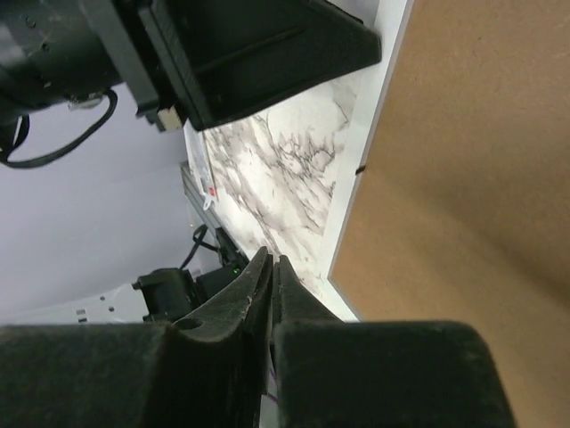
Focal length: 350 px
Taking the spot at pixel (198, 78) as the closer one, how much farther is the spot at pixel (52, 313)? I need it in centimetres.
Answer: About 21.8 cm.
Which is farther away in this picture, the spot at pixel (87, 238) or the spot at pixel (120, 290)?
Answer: The spot at pixel (87, 238).
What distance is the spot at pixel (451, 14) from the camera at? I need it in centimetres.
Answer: About 12.6 cm.
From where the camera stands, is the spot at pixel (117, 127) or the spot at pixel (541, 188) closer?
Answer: The spot at pixel (541, 188).
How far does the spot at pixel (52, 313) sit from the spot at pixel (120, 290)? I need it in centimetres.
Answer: About 6.8 cm.
